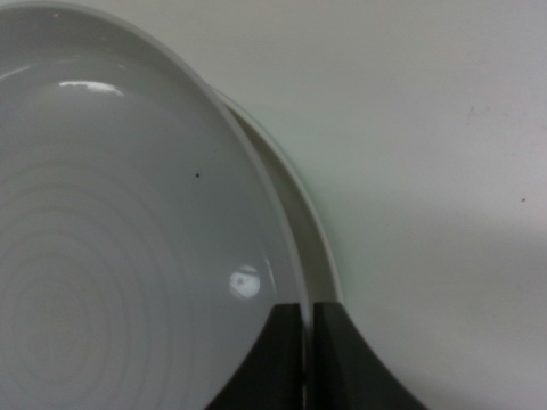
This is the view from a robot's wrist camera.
Along the camera's viewing axis, the surface at 258,222 is 135 mm out.
Looking at the surface at 148,298 and the surface at 311,32, the camera sits closer to the surface at 148,298.
From the viewpoint of this photo, the surface at 367,54 is 164 mm away.
Relative to the camera, the surface at 184,149 sits at a depth of 139 mm.
The surface at 401,90 is at a depth of 161 mm.
The surface at 259,78 is at a depth of 175 mm.
